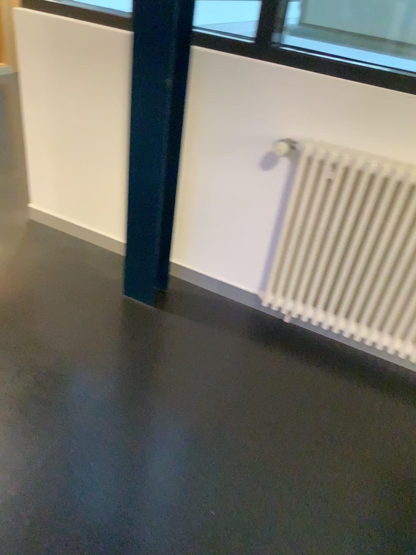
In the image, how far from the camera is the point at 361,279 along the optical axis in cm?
182

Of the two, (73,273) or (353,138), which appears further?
(73,273)

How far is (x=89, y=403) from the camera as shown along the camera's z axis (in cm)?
162

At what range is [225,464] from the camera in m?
1.50

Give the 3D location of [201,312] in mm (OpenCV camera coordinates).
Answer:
(-27, 189, 2137)

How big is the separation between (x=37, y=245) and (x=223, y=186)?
1077 mm

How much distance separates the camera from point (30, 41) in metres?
2.10

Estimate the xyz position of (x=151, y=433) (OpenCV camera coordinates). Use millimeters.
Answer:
(-188, 547, 1553)

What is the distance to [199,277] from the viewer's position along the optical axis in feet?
7.56

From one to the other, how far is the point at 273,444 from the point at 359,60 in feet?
4.55

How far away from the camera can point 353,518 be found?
140 cm

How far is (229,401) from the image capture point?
1716 mm

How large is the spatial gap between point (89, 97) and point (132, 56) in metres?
0.40

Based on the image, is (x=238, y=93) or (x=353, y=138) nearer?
(x=353, y=138)

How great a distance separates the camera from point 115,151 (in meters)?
2.20

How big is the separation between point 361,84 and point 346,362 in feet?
3.63

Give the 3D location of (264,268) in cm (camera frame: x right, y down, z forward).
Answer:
(26, -1, 210)

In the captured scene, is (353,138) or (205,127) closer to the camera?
(353,138)

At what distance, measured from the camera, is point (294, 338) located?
2.08 meters

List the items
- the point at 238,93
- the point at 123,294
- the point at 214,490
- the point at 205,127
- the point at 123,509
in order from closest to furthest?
the point at 123,509
the point at 214,490
the point at 238,93
the point at 205,127
the point at 123,294

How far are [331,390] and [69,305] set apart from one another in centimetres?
117

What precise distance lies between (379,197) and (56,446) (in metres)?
1.38

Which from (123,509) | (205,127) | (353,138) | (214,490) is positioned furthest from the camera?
(205,127)
